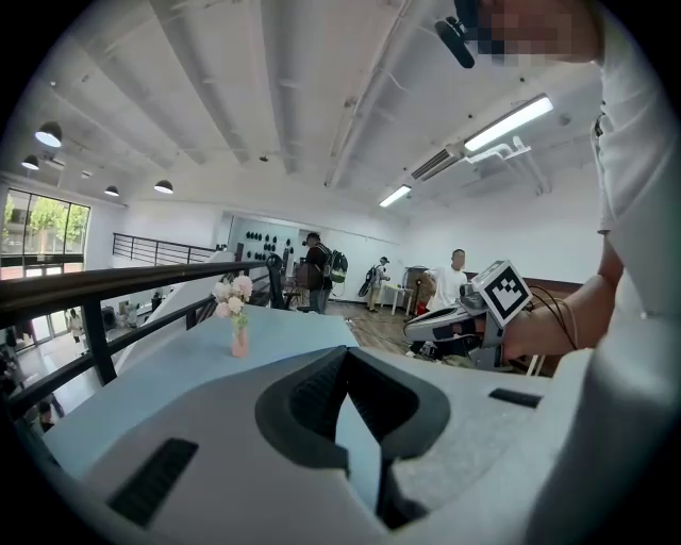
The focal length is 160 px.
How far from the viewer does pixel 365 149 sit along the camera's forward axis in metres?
2.81

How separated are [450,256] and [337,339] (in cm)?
363.6

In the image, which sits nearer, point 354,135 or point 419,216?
point 354,135

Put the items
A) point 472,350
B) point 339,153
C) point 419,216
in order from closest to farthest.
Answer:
point 472,350, point 339,153, point 419,216

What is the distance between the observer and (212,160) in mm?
3705

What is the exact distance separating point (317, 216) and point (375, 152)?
239.3 centimetres

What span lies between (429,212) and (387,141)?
258.8 cm

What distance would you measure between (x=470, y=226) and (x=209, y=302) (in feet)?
14.08

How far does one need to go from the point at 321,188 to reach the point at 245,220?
344.0cm

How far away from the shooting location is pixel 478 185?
2.42m

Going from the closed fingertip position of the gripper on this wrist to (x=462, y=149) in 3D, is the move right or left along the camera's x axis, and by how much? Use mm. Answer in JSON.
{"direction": "right", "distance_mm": 1649}

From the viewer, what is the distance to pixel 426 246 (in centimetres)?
418.6

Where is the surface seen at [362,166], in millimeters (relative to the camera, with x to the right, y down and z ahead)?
(495, -2451, 3404)

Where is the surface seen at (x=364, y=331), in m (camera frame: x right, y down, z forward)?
(0.422, 1.132, 2.812)

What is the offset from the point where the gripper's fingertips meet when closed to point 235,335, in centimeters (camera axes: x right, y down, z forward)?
(-37.7, 17.7, 36.9)

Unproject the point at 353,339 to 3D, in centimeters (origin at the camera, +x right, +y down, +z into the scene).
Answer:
(6.8, 37.8, 83.3)

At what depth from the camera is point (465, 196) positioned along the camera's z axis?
9.628 ft

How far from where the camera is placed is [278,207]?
14.262 feet

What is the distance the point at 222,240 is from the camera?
5.14m

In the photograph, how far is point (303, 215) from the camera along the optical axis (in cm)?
451.0

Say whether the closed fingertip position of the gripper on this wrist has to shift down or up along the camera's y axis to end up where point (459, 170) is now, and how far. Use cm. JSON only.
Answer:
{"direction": "up", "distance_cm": 154.6}

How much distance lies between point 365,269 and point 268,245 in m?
3.85

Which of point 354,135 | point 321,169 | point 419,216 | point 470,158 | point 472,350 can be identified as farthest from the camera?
point 419,216

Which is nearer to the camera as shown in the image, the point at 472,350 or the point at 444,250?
the point at 472,350

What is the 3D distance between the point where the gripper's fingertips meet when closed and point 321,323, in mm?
952

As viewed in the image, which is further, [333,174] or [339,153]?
[333,174]

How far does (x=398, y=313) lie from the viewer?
438.2cm
